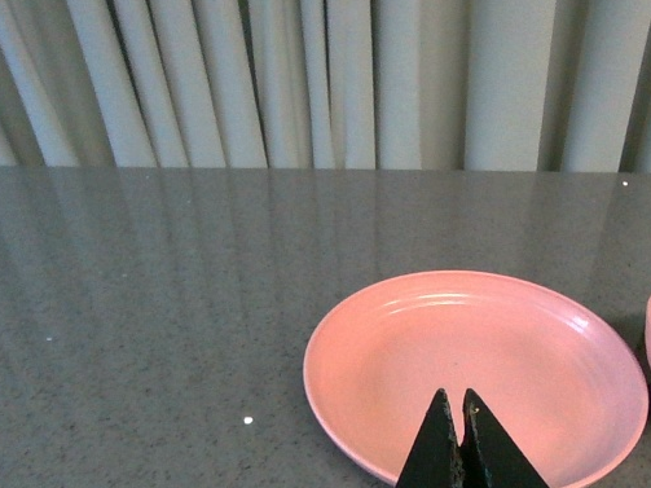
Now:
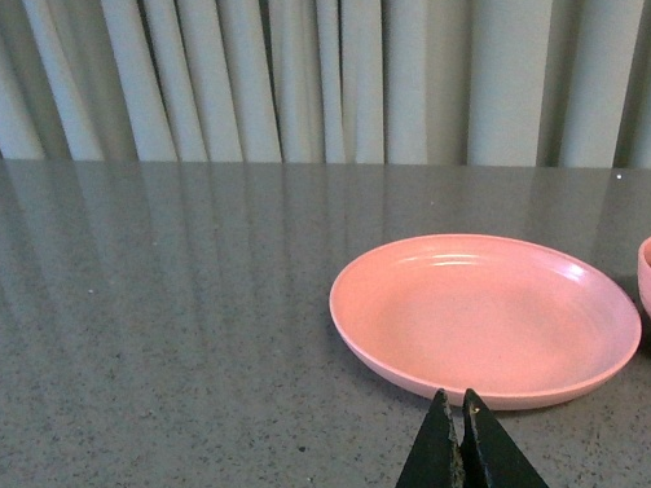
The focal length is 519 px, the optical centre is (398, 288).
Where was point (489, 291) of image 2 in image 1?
[482, 339]
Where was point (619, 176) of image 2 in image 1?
[625, 183]
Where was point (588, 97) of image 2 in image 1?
[593, 98]
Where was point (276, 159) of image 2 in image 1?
[261, 165]
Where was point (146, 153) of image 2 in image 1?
[124, 158]
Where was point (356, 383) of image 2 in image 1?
[331, 464]
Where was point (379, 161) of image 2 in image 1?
[370, 166]
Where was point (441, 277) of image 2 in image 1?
[431, 321]
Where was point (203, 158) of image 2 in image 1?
[184, 164]
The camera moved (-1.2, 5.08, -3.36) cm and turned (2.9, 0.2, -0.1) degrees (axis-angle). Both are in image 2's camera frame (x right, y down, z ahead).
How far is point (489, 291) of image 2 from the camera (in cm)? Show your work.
In image 1: (482, 339)
Lens distortion: small
Without the rotation = (482, 339) rotated by (-2.9, -0.2, 0.1) degrees = (481, 366)
Disparity in y = 366 - 291 = 75 px
Pixels from centre = 366 - 288 = 78 px
Depth = (focal length × move down - pixels from centre × move ahead) / disparity = (519 × 5.08 - 78 × (-3.36)) / 75 = (2636.52 - (-262.08)) / 75 = 2898.6 / 75 = 38.6 cm
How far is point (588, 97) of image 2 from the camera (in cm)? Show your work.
In image 1: (593, 98)
Lens distortion: small
Without the rotation = (593, 98) rotated by (-2.9, -0.2, 0.1) degrees = (588, 128)
Disparity in y = 128 - 97 = 31 px
Pixels from centre = 128 - 288 = -160 px
Depth = (focal length × move down - pixels from centre × move ahead) / disparity = (519 × 5.08 - (-160) × (-3.36)) / 31 = (2636.52 - 537.6) / 31 = 2098.92 / 31 = 67.7 cm
